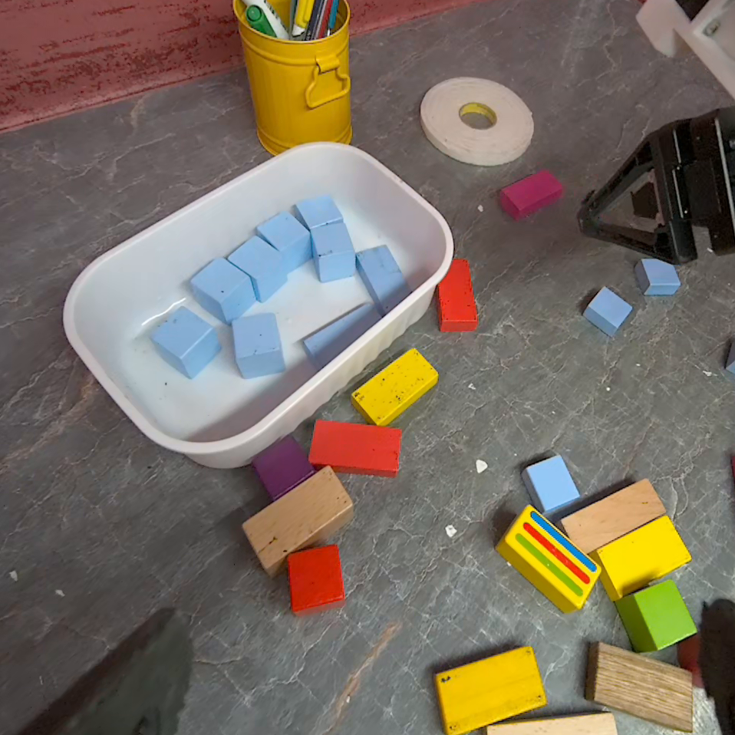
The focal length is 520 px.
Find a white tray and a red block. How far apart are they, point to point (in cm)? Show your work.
White tray: pixel (218, 418), depth ≈ 36.0 cm
Red block: pixel (351, 446), depth ≈ 35.2 cm
Offset in the image plane ≈ 9.6 cm
Depth offset = 36.0 - 35.2 = 0.8 cm
Distance = √(offset in the image plane² + depth offset²) = √(9.6² + 0.8²) = 9.6 cm
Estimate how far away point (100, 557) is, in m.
0.312
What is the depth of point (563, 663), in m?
0.318
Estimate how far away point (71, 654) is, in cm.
28.7
